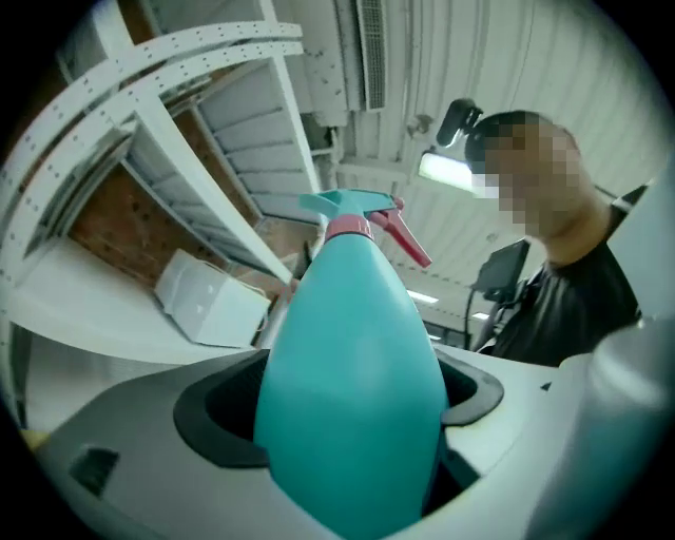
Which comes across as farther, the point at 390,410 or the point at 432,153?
the point at 432,153

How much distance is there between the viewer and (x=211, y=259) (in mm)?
926

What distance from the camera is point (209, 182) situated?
0.288 metres

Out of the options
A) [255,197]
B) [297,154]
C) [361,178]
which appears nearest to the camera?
[297,154]

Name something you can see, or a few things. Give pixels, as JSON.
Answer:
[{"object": "pink collar", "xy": [345, 224]}]

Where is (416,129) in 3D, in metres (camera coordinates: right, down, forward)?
(0.479, -0.941, 0.801)

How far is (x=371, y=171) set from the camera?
1.393m

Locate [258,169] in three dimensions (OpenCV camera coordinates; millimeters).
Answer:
(-478, -575, 754)

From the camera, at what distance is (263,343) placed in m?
0.753

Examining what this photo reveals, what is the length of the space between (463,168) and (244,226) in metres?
1.348

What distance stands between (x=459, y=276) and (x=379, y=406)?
10.776 ft

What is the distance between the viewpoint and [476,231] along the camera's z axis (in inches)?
64.91

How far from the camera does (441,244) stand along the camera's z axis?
82.94 inches

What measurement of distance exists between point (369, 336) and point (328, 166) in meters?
1.619

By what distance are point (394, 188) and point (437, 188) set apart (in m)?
0.536

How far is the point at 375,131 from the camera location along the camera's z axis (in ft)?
3.875

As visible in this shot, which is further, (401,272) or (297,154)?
(401,272)

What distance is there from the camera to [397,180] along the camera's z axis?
1380 mm
